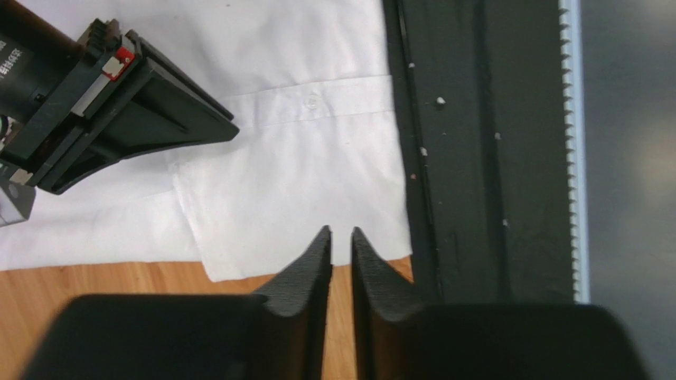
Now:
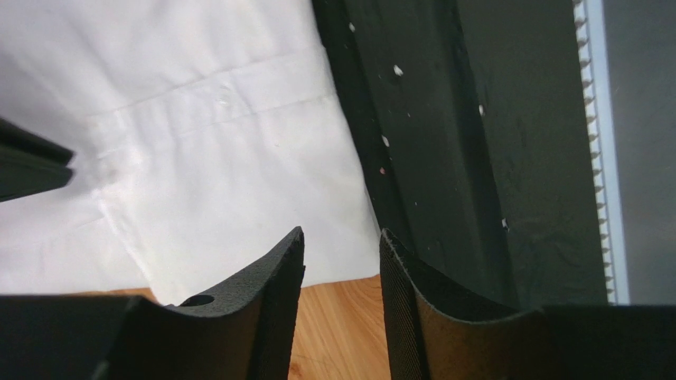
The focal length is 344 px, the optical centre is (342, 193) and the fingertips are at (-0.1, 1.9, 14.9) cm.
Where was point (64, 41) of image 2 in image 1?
[179, 42]
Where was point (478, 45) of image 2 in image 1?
[499, 91]
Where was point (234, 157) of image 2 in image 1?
[308, 149]
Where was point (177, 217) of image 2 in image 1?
[241, 195]
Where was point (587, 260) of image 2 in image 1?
[561, 255]
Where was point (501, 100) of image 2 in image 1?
[512, 130]
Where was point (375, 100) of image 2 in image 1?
[422, 119]
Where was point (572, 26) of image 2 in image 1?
[561, 86]
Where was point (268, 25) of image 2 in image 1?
[354, 53]
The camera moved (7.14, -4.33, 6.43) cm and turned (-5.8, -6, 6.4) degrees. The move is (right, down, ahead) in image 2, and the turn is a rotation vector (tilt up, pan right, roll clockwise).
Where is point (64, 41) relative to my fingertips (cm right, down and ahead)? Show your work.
Match in image 1: (179, 42)
Lens distortion: small
Without the rotation = (179, 42) rotated by (5.8, 6, -6.4) degrees = (197, 24)
Shift in x = 197 - 64 = 133 px
Pixels from centre = 197 - 342 = -145 px
Depth = (focal length × move right - pixels from centre × move ahead) / shift = (344 × 7.14 - (-145) × 6.43) / 133 = (2456.16 - (-932.35)) / 133 = 3388.51 / 133 = 25.5 cm
Right of the camera ≈ -20.9 cm
Down from the camera ≈ -11.4 cm
Offset = (right, down, depth) - fingertips = (-20.9, -11.4, 25.5) - (-0.1, 1.9, 14.9) = (-20.8, -13.3, 10.6) cm
Would closing now pinch that exact spot? no
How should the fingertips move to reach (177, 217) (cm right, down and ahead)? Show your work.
Match in image 1: (241, 195)
Lens distortion: small
Without the rotation = (241, 195) rotated by (5.8, 6, -6.4) degrees = (278, 170)
Shift in x = 278 - 177 = 101 px
Pixels from centre = 278 - 342 = -64 px
Depth = (focal length × move right - pixels from centre × move ahead) / shift = (344 × 7.14 - (-64) × 6.43) / 101 = (2456.16 - (-411.52)) / 101 = 2867.68 / 101 = 28.4 cm
Right of the camera = (x - centre x) × depth / focal length = (177 - 342) × 28.4 / 344 = -13.6 cm
Down from the camera = (y - centre y) × depth / focal length = (217 - 193) × 28.4 / 344 = 2.0 cm
Offset = (right, down, depth) - fingertips = (-13.6, 2.0, 28.4) - (-0.1, 1.9, 14.9) = (-13.5, 0.1, 13.5) cm
Would closing now pinch that exact spot? no
